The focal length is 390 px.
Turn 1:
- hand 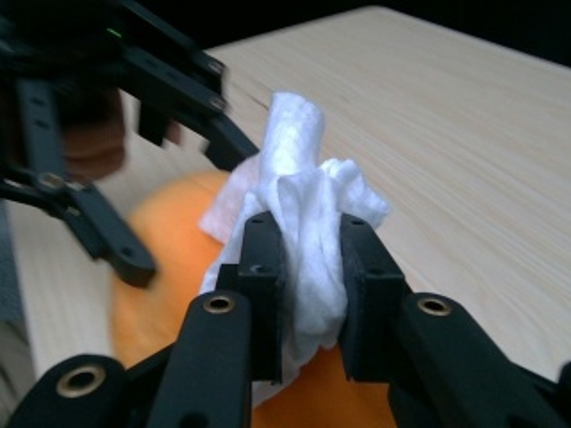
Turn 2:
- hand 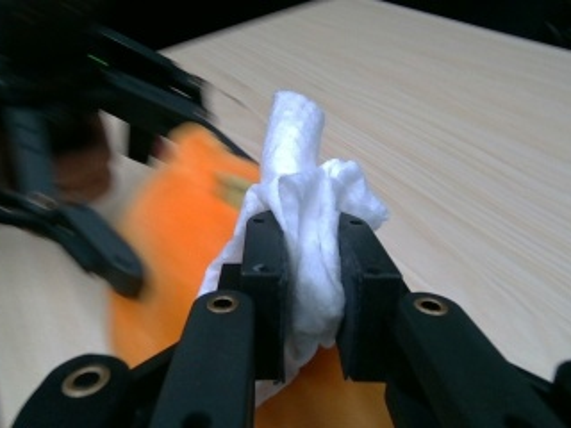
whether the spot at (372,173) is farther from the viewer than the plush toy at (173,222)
yes
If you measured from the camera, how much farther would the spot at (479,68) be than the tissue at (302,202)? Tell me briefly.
331mm, approximately.
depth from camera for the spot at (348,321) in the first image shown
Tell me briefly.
I'd estimate 80mm.
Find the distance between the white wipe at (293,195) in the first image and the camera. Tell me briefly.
It's about 90mm away.
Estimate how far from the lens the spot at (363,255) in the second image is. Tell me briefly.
Maybe 79mm.
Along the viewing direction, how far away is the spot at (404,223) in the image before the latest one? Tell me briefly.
291mm from the camera.
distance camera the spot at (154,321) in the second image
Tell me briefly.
It's roughly 104mm from the lens.
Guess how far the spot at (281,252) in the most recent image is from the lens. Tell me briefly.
Maybe 78mm.
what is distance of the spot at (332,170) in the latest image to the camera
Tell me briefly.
Estimated at 105mm.
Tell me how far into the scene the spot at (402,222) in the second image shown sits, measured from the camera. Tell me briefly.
It's 269mm away.
